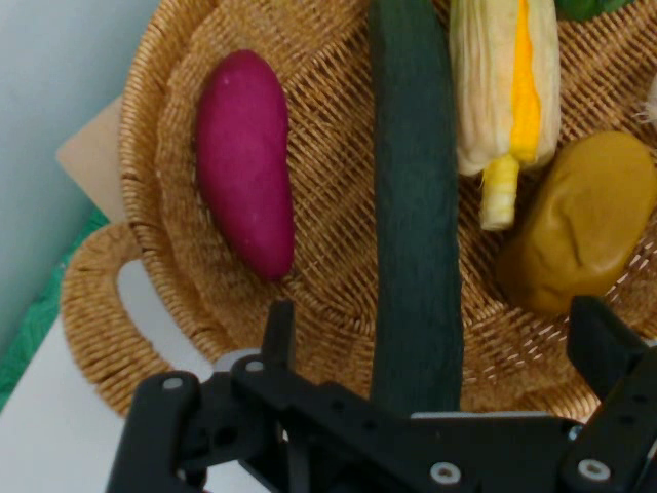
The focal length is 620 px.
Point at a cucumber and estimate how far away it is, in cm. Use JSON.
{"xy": [418, 346], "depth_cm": 23.1}
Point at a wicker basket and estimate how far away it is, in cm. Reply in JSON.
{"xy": [313, 40], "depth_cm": 35.5}
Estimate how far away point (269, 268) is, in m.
0.31
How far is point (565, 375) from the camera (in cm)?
27.2
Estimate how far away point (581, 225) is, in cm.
27.0
